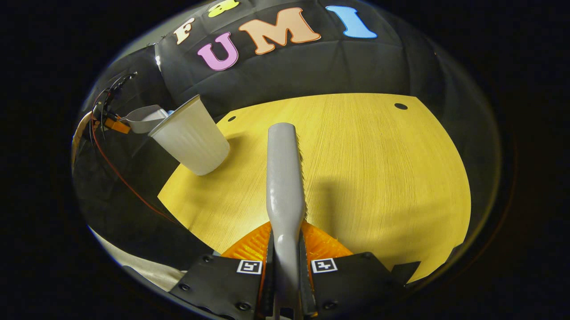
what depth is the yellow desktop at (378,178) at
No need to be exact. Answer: 9 inches.
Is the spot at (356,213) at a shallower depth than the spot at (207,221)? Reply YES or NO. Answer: YES.
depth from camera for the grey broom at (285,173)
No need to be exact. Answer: 5 inches.
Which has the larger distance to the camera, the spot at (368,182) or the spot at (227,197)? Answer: The spot at (227,197).
